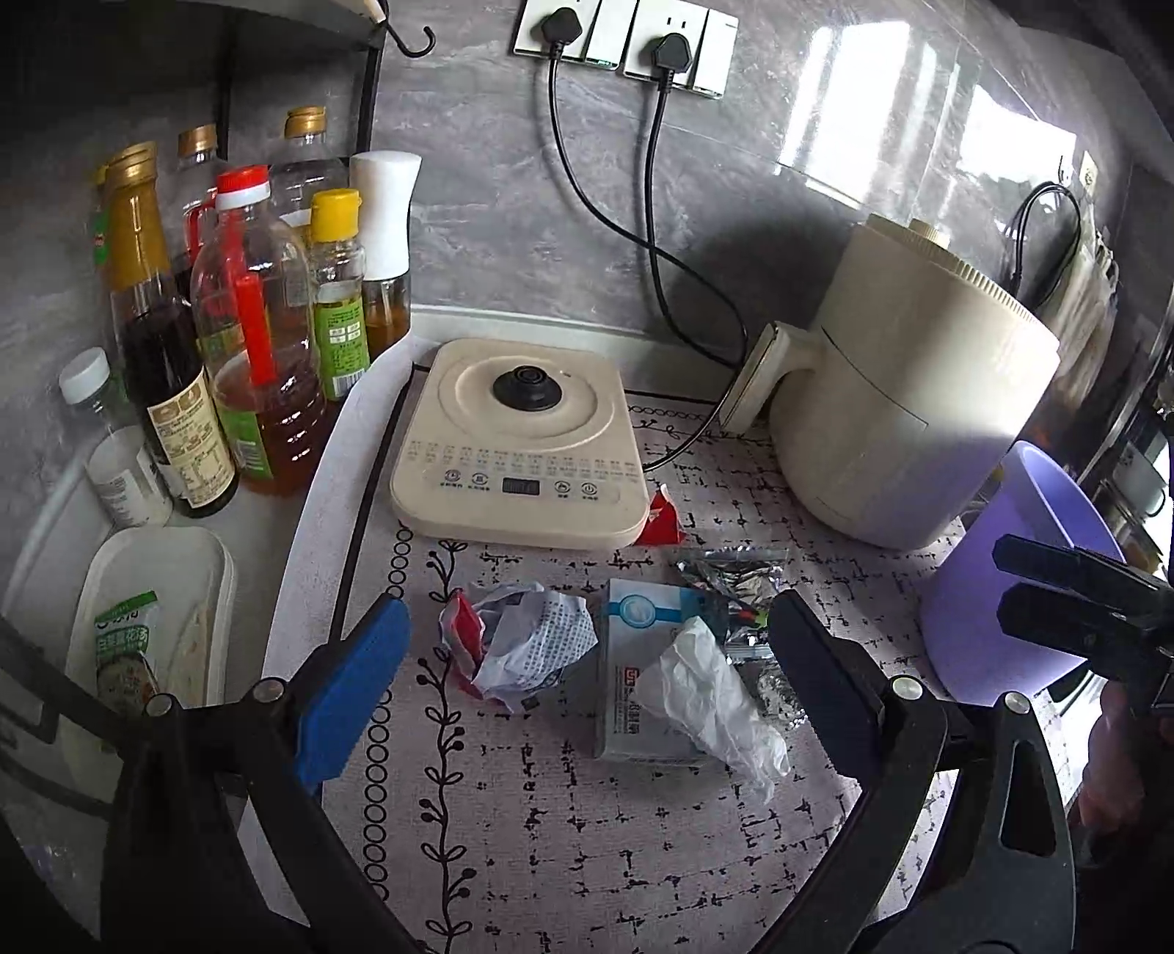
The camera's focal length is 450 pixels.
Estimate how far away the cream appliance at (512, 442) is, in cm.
32.9
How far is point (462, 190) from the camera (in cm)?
32.9
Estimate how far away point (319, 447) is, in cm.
27.8
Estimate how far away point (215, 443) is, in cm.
22.6
